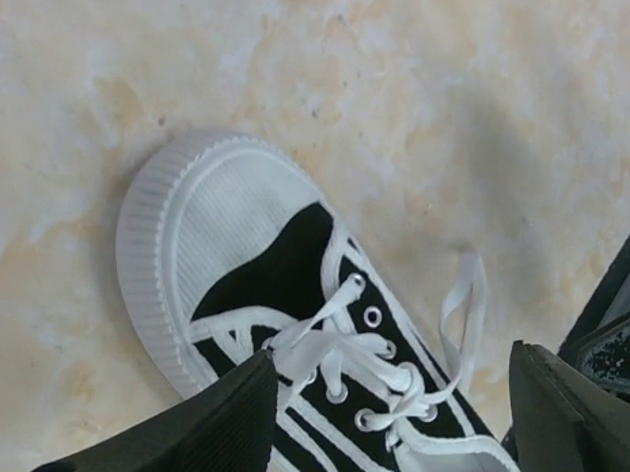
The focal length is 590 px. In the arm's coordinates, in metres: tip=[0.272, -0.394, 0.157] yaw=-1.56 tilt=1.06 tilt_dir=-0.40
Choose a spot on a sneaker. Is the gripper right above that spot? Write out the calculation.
Sneaker: at (249, 277)
Going straight down, the gripper lands at: (222, 342)
Error right in the picture ≈ -0.005 m (as if seen from straight overhead; perspective puts the point's pixel right of the landing spot)
Error up in the picture ≈ 0.026 m
Picture right, in the arm's axes = (cos(yaw), sin(yaw)) = (cos(-1.56), sin(-1.56)) = (0.011, -1.000)
Picture up, in the arm's axes = (-sin(yaw), cos(yaw)) = (1.000, 0.011)
Move = error right × picture right + error up × picture up = -0.005 × (0.011, -1.000) + 0.026 × (1.000, 0.011) = (0.026, 0.005) m
Target = tip + move = (0.272, -0.394) + (0.026, 0.005) = (0.298, -0.389) m
Length of the move = √(0.026² + 0.005²) = 0.026 m
Lined up (within 0.02 m)? 0.026 ≥ 0.02, so no
